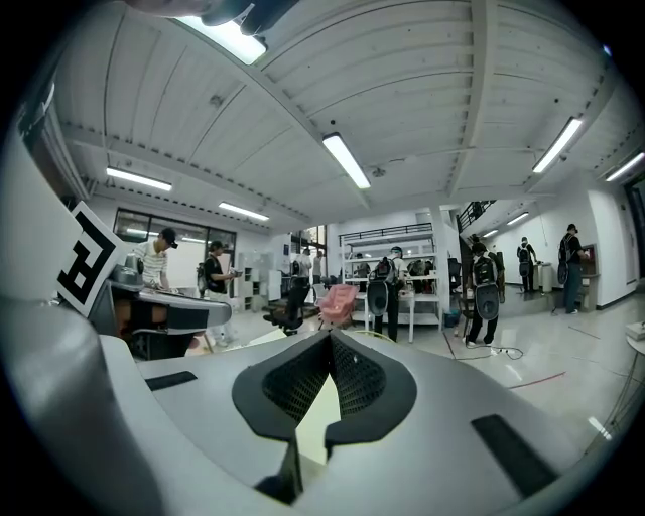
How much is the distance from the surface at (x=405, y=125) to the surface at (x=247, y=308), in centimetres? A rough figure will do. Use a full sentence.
distance from the surface at (x=405, y=125) to the surface at (x=247, y=308) is roughly 521 cm

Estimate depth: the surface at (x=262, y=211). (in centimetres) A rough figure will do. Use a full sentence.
Looking through the camera, the surface at (x=262, y=211) is about 361 cm away.

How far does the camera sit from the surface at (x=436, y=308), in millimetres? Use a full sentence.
In camera coordinates, the surface at (x=436, y=308) has a depth of 2709 mm.

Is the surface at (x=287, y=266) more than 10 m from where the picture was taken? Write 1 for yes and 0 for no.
0

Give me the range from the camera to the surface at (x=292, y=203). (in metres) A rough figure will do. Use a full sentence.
From the viewpoint of this photo, the surface at (x=292, y=203) is 3.39 m away.

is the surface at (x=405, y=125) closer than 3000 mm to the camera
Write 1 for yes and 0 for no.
1

